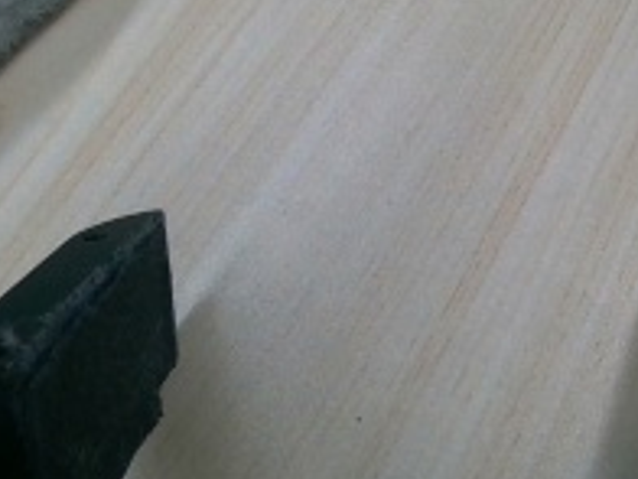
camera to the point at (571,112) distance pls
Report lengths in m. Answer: Depth: 0.120 m.
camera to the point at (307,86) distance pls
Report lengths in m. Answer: Depth: 0.127 m.
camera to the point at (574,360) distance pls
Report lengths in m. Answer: Depth: 0.102 m.
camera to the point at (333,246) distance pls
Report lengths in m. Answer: Depth: 0.114 m.
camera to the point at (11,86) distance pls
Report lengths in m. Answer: Depth: 0.132 m.
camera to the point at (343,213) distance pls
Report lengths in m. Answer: Depth: 0.116 m.
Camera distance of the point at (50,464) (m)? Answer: 0.066 m, roughly.
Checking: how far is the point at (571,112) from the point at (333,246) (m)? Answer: approx 0.049 m
